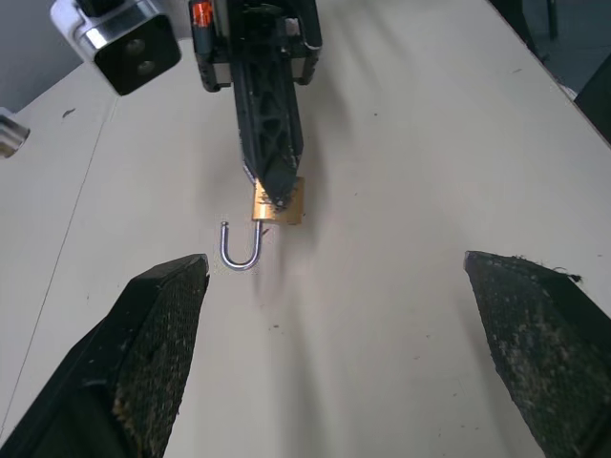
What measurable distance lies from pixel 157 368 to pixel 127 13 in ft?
0.492

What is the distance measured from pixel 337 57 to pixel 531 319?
0.232 metres

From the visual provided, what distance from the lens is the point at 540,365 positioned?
0.070 m

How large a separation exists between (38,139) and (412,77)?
0.535m

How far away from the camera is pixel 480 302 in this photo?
9.4 centimetres

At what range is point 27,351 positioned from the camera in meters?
0.283

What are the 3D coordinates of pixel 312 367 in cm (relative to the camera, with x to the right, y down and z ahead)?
(0.3, 6.0, 16.4)

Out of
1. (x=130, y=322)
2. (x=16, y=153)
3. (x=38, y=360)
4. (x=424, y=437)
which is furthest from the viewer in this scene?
(x=16, y=153)

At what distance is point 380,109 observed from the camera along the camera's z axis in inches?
8.50

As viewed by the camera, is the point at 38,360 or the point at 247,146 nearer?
the point at 247,146

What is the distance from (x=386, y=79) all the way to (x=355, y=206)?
88 millimetres

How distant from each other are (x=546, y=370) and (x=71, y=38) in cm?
19.6

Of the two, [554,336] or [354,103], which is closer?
[554,336]

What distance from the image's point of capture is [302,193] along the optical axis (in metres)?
0.187

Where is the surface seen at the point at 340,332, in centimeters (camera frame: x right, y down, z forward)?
(1.5, 4.5, 16.5)

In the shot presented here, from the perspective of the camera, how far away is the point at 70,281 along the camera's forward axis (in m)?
0.300

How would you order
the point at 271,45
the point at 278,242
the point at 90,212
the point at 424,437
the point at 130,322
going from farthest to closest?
the point at 90,212 > the point at 278,242 > the point at 271,45 > the point at 424,437 > the point at 130,322

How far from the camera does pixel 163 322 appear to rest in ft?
0.236

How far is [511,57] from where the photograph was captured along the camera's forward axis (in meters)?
0.192

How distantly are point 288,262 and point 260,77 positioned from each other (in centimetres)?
9.1

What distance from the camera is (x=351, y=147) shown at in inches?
8.37

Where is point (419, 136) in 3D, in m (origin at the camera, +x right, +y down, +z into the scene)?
(0.059, -0.049, 0.193)

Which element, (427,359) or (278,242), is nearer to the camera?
(427,359)
